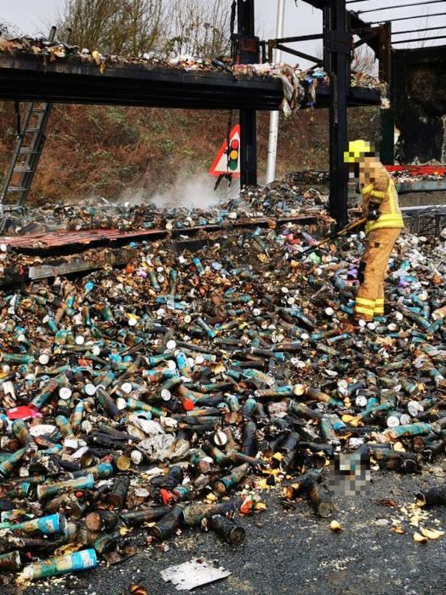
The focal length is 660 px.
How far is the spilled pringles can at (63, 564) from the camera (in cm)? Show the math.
Opposite edges: (20, 574), (97, 557)
Actual size: about 38.9 cm
Apparent size = sqrt((97 - 20)^2 + (574 - 557)^2) = 79 px
Depth = focal length * actual size / apparent size = 660 * 38.9 / 79 = 325.0 cm
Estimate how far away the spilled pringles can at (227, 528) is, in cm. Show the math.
Opposite edges: (207, 517), (242, 542)
Actual size: about 23.3 cm
Apparent size = sqrt((242 - 207)^2 + (542 - 517)^2) = 43 px
Depth = focal length * actual size / apparent size = 660 * 23.3 / 43 = 357.6 cm
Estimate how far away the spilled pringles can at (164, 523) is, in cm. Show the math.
Opposite edges: (152, 536), (183, 507)
Actual size: about 23.4 cm
Apparent size = sqrt((183 - 152)^2 + (536 - 507)^2) = 42 px
Depth = focal length * actual size / apparent size = 660 * 23.4 / 42 = 367.7 cm
